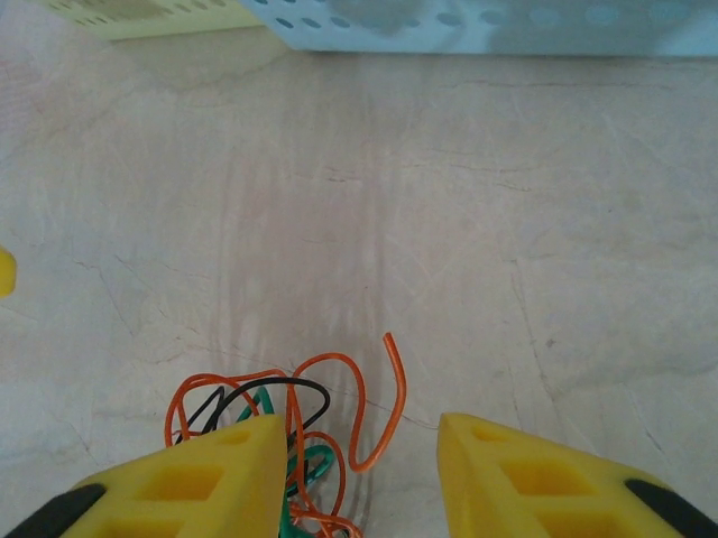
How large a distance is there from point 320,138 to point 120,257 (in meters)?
0.145

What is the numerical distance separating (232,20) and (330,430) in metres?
0.205

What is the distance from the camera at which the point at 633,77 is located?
0.130 meters

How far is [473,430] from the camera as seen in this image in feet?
0.265

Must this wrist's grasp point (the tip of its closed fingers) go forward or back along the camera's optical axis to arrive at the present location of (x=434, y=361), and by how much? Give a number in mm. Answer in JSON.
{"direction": "forward", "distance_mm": 53}

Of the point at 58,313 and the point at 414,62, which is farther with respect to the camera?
the point at 58,313

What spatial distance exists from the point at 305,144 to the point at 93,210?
17.0 centimetres

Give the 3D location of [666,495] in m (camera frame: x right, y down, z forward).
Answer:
(0.043, 0.031, 0.060)

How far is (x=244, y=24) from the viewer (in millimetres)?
227

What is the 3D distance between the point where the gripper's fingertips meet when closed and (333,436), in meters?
0.072

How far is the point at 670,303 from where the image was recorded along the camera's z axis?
11.5 cm

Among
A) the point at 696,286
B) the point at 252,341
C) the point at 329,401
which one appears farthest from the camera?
the point at 252,341

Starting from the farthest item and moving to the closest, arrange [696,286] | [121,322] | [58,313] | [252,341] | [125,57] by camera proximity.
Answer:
[125,57], [58,313], [121,322], [252,341], [696,286]

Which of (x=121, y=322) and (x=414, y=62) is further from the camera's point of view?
(x=121, y=322)

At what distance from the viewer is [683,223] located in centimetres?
11.7

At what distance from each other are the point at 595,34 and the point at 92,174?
294 mm

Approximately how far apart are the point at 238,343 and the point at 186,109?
14.3 centimetres

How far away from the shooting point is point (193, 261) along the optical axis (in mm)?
219

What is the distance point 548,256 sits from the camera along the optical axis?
13.3cm

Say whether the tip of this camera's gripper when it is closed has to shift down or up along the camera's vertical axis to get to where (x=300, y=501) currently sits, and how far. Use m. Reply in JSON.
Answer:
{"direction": "down", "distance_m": 0.045}

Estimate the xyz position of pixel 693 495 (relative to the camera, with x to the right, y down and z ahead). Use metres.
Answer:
(0.082, 0.054, 0.106)

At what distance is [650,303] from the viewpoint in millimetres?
117

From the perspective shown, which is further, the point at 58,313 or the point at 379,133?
the point at 58,313

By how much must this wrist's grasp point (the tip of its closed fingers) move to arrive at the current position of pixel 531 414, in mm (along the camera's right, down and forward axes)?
(50, 7, 35)

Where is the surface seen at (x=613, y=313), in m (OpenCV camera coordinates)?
(0.072, 0.012, 0.121)

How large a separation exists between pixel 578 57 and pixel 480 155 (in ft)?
0.137

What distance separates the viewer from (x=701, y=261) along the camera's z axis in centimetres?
11.3
